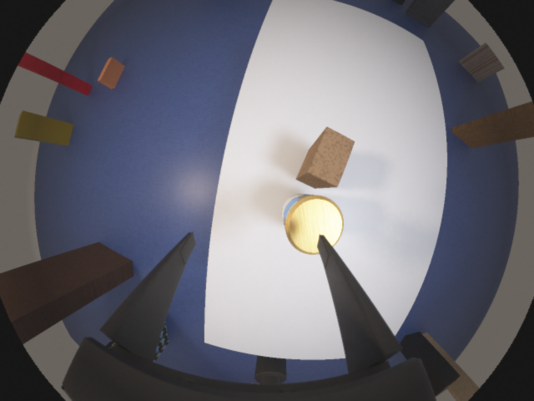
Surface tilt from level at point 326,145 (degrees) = 0
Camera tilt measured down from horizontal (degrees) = 86
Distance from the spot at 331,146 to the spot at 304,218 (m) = 0.084
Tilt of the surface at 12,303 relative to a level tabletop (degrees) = 90
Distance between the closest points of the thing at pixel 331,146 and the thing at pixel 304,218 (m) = 0.015
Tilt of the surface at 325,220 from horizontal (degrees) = 0
